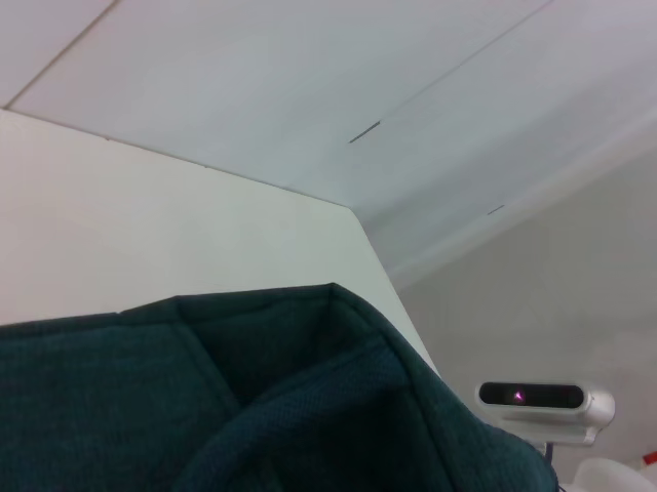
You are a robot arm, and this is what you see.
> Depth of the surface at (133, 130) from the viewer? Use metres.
0.524 m
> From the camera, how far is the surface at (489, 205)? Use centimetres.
124.0 cm
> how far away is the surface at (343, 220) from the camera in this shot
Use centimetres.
88.7 cm
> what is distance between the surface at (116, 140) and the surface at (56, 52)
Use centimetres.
12.2 cm
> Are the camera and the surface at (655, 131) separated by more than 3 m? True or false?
false
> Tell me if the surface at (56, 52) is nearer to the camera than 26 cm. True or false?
false
